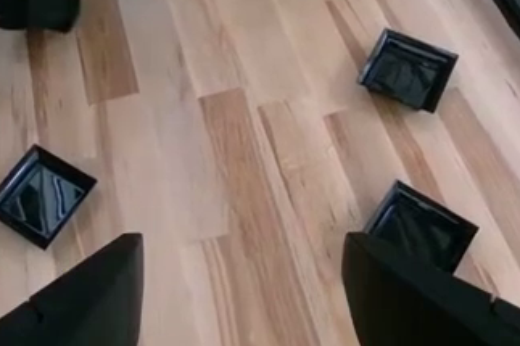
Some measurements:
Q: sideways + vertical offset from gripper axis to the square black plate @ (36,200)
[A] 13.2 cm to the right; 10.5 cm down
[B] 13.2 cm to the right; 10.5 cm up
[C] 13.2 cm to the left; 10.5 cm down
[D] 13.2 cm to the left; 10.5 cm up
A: C
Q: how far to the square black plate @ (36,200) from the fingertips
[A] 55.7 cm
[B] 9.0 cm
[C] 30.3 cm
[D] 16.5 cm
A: C
